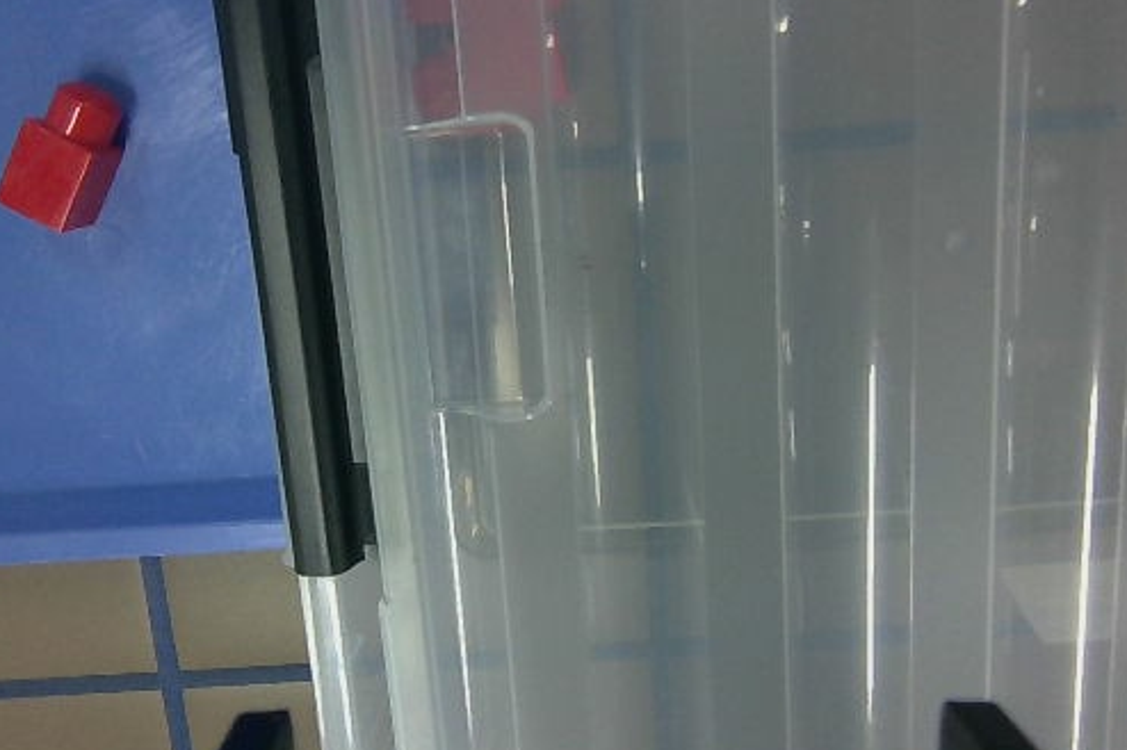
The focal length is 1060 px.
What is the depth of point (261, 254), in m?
0.289
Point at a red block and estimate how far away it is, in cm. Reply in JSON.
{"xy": [60, 165], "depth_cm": 42.4}
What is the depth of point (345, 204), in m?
0.282
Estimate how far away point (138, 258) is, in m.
0.464
